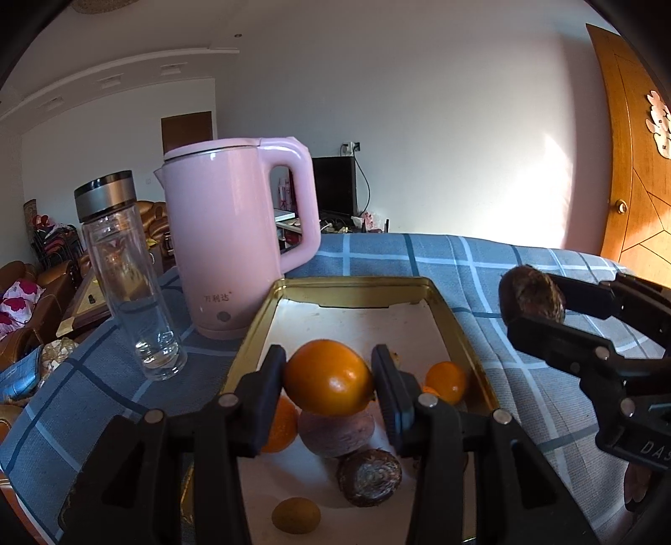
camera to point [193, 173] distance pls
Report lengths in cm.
21.2 centimetres.
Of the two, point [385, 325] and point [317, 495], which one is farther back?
Point [385, 325].
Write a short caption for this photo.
A black gripper holds a round orange fruit above a tray on a cloth-covered table.
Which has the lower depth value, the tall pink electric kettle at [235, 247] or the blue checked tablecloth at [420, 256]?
The tall pink electric kettle.
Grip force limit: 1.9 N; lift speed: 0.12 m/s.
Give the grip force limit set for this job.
The grip force limit is 1.9 N.
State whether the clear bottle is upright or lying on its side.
Standing upright
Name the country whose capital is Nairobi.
Nairobi is the capital of Kenya.
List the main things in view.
In view are a pink kettle, a clear bottle with a dark and silver lid, a gold-rimmed tray with round fruit-like items, a blue checked tablecloth, black grippers, brown sofas and a wooden door.
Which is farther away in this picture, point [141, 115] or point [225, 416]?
Point [141, 115].
